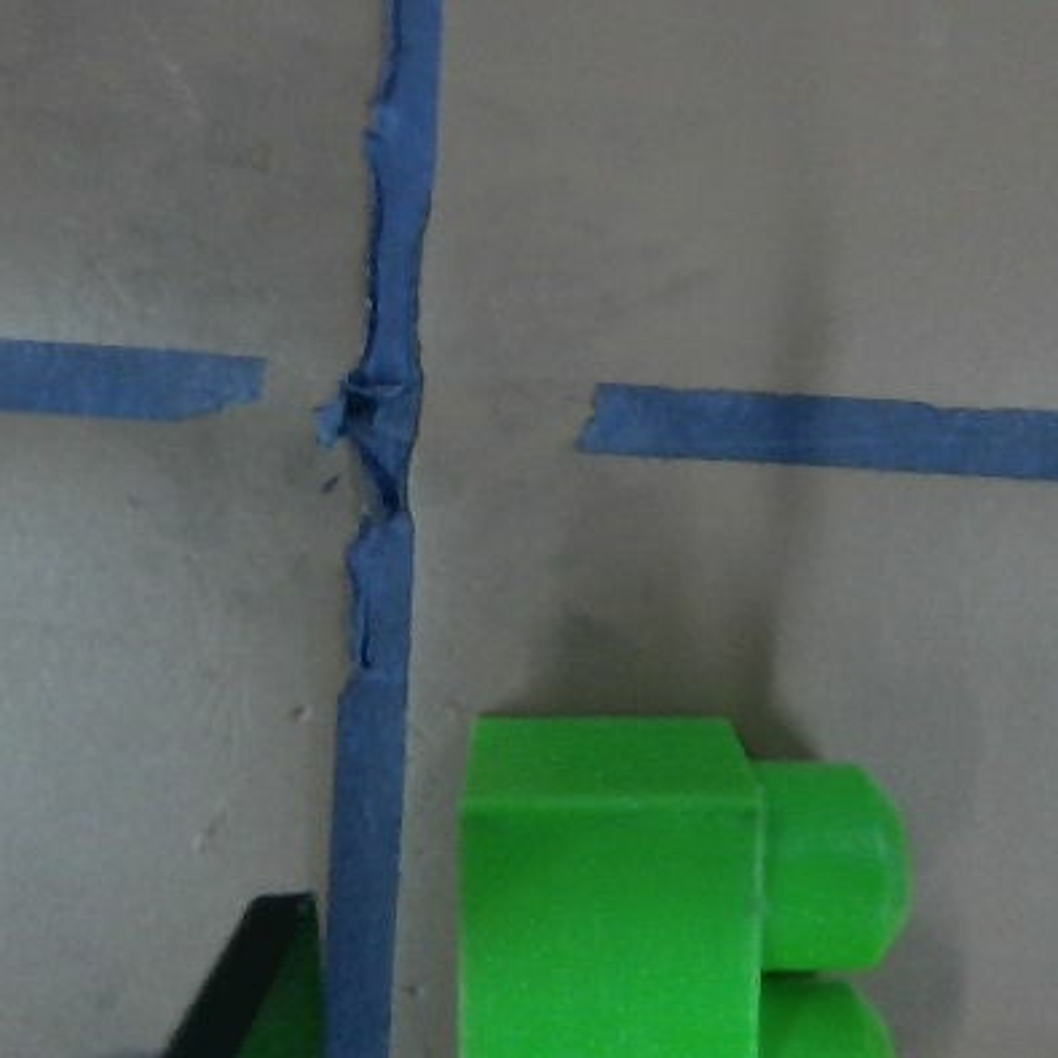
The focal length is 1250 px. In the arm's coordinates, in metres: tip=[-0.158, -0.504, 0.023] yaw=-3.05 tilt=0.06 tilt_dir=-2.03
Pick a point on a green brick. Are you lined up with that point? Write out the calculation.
Green brick: pixel (633, 909)
Spot straight below the gripper: (691, 917)
Offset right in the image ≈ -0.008 m
Offset up in the image ≈ 0.004 m
Image right, in the arm's axes = (cos(yaw), sin(yaw)) = (cos(-3.05), sin(-3.05)) = (-0.996, -0.091)
Image up, in the arm's axes = (-sin(yaw), cos(yaw)) = (0.091, -0.996)
Move = offset right · image right + offset up · image up = -0.008 · (-0.996, -0.091) + 0.004 · (0.091, -0.996) = (0.008, -0.003) m
Target = tip + move = (-0.158, -0.504) + (0.008, -0.003) = (-0.150, -0.507) m
Distance to move = √(0.008² + (-0.003)²) = 0.009 m
Lined up (within 0.02 m)? 0.009 < 0.02, so yes
